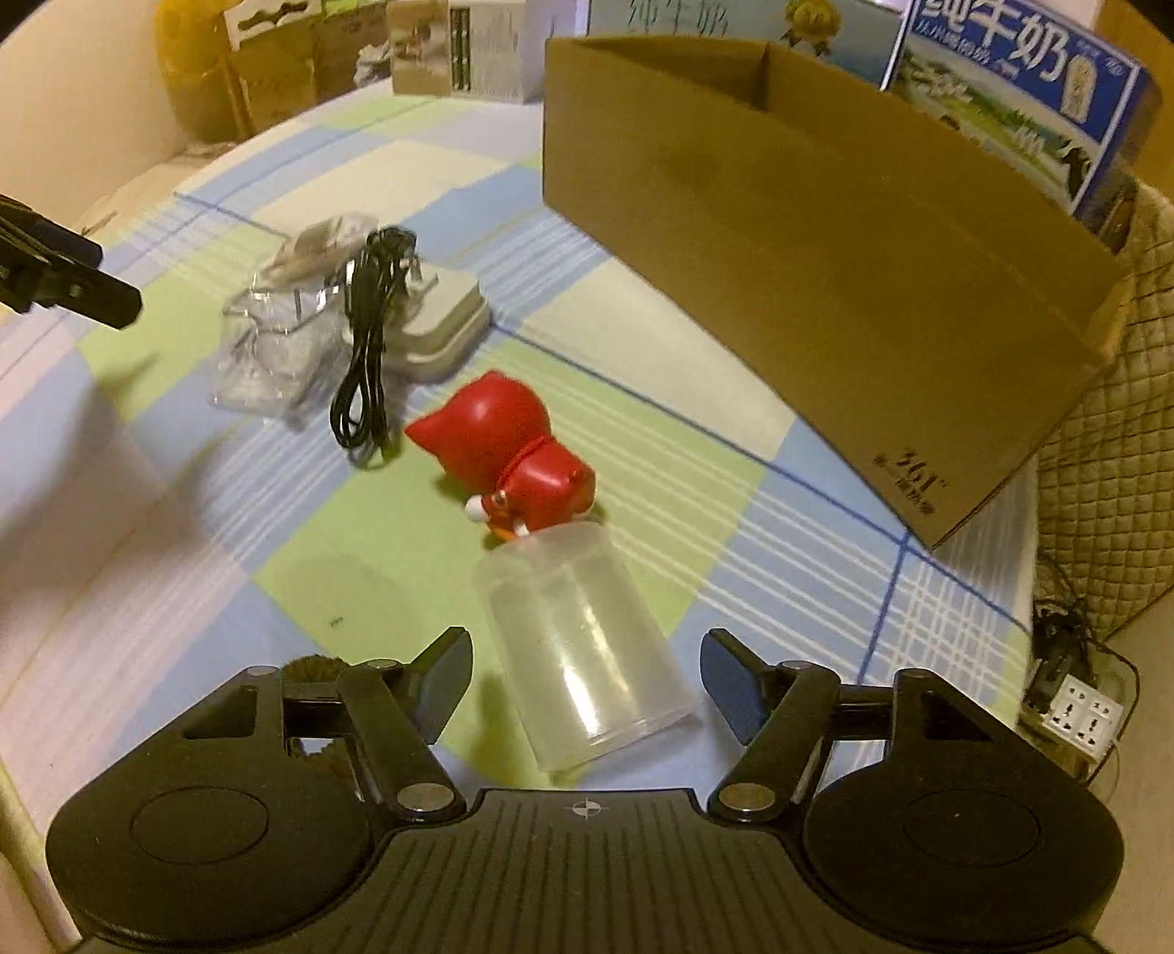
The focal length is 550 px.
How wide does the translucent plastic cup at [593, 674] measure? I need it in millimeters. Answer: 50 mm
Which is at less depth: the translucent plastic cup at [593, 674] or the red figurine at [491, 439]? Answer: the translucent plastic cup
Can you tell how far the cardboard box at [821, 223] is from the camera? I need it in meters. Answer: 0.182 m
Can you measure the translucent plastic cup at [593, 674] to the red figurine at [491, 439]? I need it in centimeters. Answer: 8.8 cm
